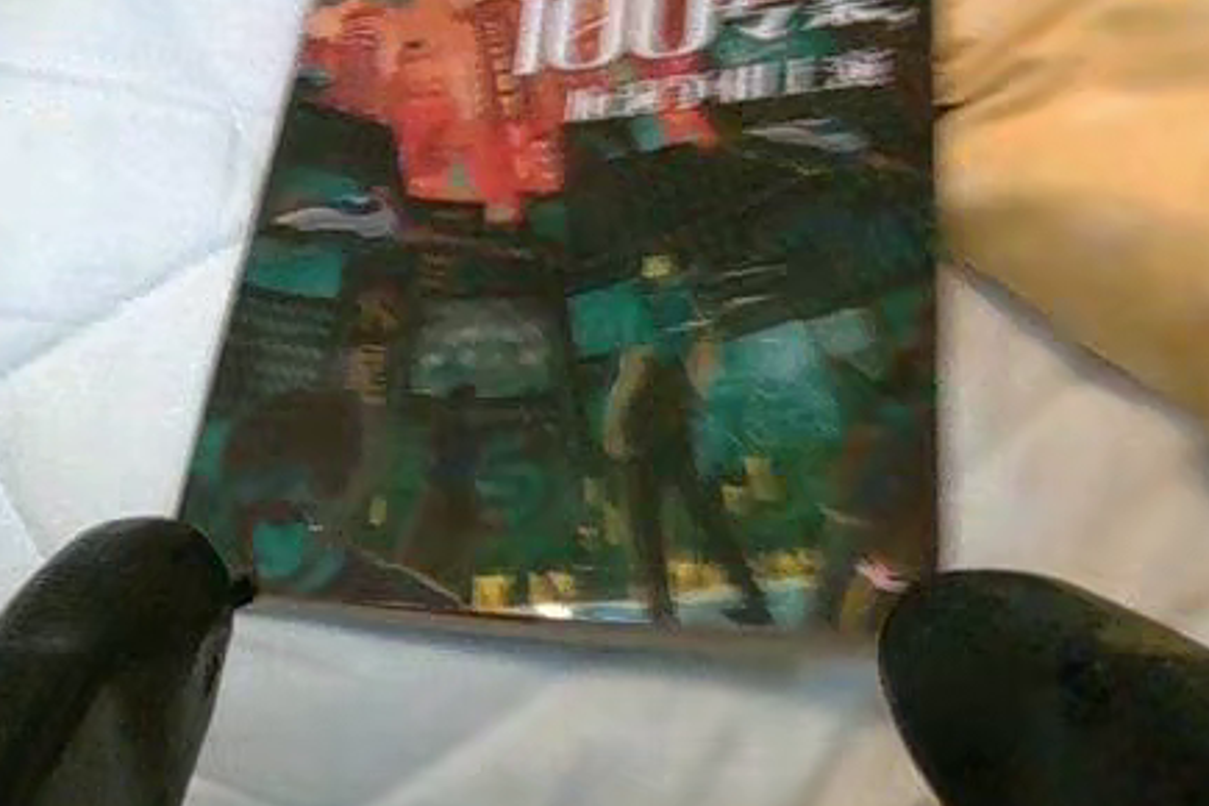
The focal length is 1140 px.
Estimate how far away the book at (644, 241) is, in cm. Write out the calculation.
Real size ≈ 13.8 cm
Edge pixels: (248, 241), (932, 241)
Apparent size = 932 − 248 = 684 px
Distance from the camera = focal length × real size ÷ apparent size = 1140 × 13.8 ÷ 684 = 23.0 cm
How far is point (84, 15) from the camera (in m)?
0.281
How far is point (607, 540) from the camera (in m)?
0.205
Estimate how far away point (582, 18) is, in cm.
24.3
